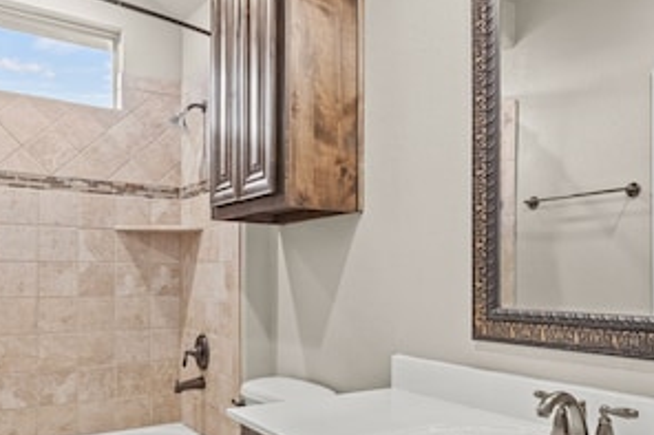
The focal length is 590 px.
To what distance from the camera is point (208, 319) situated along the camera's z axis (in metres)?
2.96

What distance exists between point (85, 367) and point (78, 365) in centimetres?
3

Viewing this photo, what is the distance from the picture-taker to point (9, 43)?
314 cm

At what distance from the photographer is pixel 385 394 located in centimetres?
161

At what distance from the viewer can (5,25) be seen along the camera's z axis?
315 cm

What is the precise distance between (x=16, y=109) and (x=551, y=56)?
8.45 ft

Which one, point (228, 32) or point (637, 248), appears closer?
point (637, 248)

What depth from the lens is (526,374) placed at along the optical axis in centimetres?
133

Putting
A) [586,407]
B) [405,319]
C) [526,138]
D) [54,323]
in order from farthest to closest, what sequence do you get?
[54,323]
[405,319]
[526,138]
[586,407]

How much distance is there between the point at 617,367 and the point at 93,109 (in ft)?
9.30

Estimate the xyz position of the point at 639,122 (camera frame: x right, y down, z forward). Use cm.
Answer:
(64, -19, 119)

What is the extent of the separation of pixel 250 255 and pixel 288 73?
90 cm

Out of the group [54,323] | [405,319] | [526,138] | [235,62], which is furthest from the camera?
[54,323]

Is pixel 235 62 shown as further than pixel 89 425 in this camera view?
No

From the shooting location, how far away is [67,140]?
3117 millimetres

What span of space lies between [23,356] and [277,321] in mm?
1346

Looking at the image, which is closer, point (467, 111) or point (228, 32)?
point (467, 111)

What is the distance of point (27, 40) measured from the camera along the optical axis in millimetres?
3192

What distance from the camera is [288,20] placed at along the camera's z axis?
1.88 m

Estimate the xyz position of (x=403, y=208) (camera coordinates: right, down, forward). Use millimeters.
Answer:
(236, -19, 1777)

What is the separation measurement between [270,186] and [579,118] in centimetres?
94

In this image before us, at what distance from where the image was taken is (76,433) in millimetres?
2982

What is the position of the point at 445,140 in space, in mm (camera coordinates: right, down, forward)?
(330, -204, 1632)
